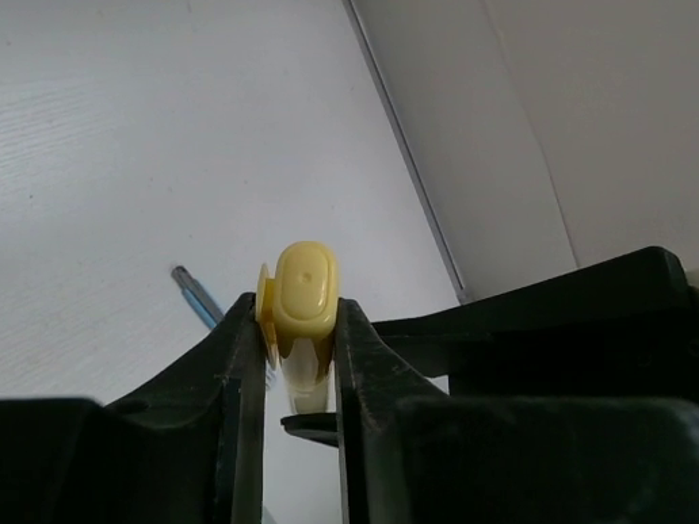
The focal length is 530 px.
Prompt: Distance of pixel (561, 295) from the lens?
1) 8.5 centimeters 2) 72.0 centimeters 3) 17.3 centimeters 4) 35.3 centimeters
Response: 3

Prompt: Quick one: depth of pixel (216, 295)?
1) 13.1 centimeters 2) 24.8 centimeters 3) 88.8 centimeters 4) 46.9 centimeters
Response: 4

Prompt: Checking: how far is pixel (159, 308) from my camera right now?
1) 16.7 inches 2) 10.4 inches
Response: 1

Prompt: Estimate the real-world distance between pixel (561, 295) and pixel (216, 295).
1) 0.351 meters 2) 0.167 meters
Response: 1

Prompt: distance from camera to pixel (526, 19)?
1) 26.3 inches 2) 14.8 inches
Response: 1

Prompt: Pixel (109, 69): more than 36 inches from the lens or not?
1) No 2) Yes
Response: 1

